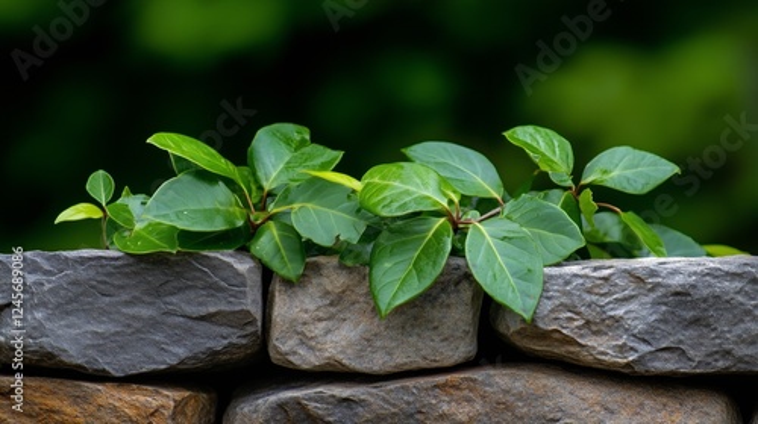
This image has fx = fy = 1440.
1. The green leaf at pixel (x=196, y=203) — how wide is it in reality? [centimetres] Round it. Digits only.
4
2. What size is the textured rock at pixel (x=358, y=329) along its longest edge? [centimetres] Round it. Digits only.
15
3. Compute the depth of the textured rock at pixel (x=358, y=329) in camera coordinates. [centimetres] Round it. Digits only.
106
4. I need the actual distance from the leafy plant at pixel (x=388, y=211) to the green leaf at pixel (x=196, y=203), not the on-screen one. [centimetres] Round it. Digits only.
14
